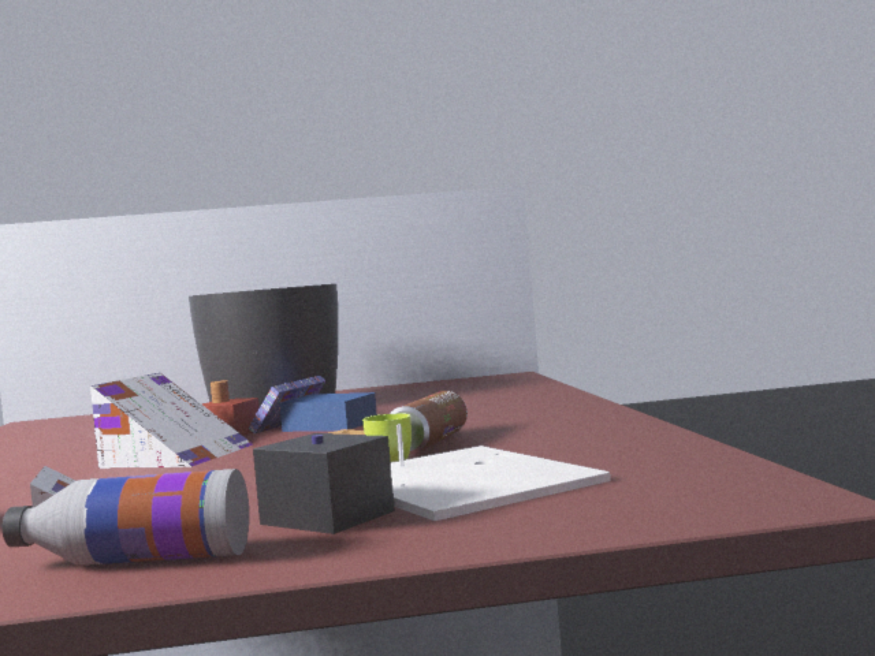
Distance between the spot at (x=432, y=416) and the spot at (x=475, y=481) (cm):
22.4 centimetres
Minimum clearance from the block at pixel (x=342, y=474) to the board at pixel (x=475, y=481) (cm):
0.7 centimetres
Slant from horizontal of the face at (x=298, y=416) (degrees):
90°
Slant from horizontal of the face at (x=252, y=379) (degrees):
82°
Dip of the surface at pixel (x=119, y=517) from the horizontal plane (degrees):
74°
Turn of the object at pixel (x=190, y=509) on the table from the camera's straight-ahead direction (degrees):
86°
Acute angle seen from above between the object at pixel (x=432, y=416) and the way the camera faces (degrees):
21°
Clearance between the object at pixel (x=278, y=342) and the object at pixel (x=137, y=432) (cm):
17.6 centimetres
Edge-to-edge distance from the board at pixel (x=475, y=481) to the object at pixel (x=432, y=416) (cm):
4.9 centimetres
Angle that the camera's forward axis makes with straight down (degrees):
87°
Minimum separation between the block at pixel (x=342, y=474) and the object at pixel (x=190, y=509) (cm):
3.9 centimetres
